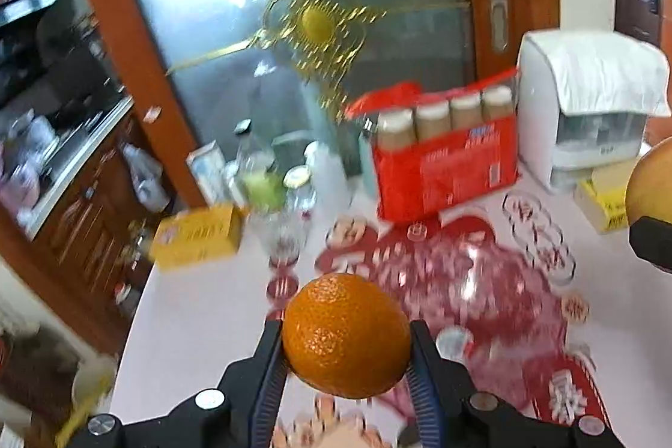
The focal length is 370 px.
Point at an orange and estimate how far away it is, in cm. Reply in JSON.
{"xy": [344, 330], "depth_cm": 9.6}
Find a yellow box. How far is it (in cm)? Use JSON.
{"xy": [197, 235], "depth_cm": 67.5}
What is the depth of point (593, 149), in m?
0.533
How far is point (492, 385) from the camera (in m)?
0.414
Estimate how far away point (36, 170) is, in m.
1.091
